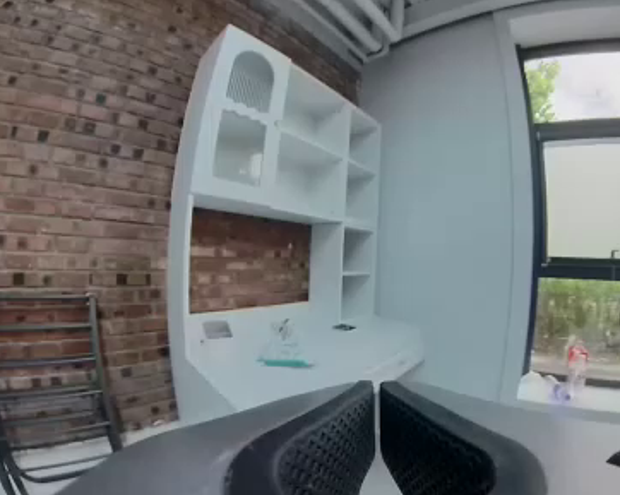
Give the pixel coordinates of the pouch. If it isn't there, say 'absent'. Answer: [286, 362]
